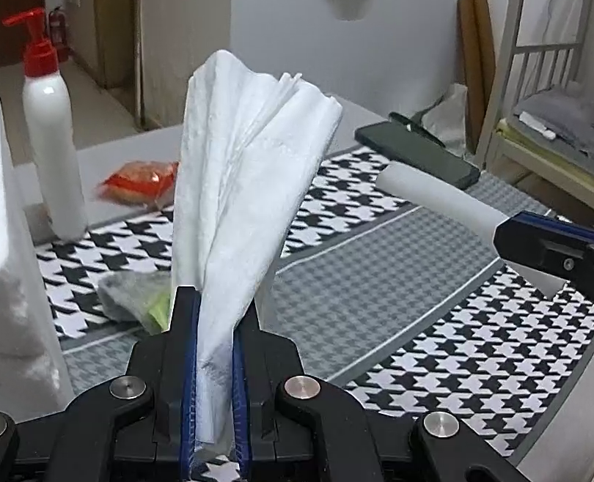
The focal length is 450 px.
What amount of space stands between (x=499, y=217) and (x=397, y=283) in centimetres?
18.5

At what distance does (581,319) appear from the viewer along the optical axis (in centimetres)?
35.4

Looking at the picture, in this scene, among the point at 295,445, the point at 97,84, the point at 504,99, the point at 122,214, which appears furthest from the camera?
the point at 97,84

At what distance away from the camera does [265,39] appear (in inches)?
55.69

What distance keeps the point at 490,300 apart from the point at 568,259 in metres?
0.22

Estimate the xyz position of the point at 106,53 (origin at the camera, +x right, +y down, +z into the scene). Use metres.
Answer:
(-1.181, -1.179, 2.489)

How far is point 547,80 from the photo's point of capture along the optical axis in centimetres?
161.6

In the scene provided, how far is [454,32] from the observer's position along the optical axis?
2.07 metres

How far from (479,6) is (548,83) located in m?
0.69

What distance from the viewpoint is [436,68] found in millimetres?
2119

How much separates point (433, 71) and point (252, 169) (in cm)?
225.9

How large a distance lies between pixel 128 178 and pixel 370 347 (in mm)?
274

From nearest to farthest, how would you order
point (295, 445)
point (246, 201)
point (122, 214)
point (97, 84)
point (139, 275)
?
1. point (295, 445)
2. point (246, 201)
3. point (139, 275)
4. point (122, 214)
5. point (97, 84)

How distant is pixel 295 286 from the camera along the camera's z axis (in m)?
0.36

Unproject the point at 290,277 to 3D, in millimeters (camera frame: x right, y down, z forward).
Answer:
(-5, 30, 364)

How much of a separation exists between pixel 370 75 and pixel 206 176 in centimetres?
187.0

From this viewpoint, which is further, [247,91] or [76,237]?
[76,237]

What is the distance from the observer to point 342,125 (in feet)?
2.02

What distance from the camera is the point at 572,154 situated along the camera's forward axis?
1311 mm

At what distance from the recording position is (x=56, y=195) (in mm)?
332

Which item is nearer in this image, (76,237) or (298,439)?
(298,439)

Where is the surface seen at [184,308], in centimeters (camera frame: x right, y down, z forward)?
(-2.6, 1.6, 10.4)

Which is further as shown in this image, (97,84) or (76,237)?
(97,84)
